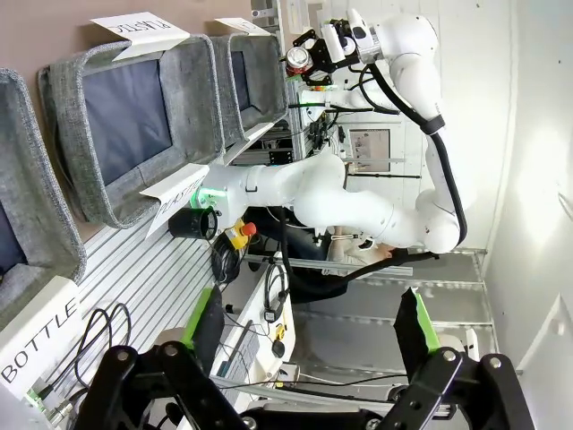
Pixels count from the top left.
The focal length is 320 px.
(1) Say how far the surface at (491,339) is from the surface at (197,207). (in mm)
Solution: I get 3705 millimeters.
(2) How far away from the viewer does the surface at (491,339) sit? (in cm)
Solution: Looks like 307.4 centimeters.
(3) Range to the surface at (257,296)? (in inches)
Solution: I'd say 42.5 inches.
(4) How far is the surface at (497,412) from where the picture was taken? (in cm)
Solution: Somewhere near 6.7 centimeters.
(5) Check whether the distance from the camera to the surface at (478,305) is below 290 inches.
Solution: yep
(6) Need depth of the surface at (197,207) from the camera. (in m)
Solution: I'd say 0.884 meters.
